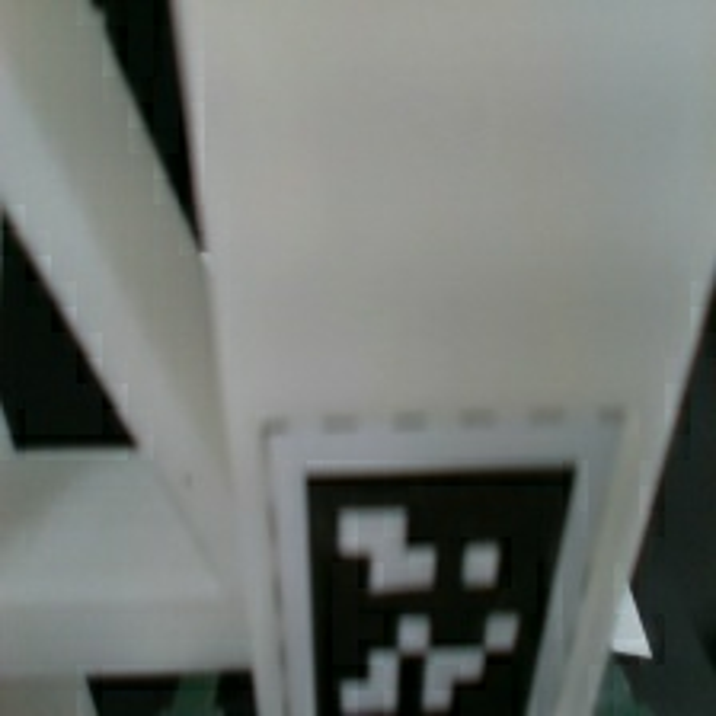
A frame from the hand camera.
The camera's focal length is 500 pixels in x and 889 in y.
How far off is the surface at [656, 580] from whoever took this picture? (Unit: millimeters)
I'd estimate 235 mm.
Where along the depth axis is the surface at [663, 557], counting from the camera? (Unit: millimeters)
Roughly 243 mm.
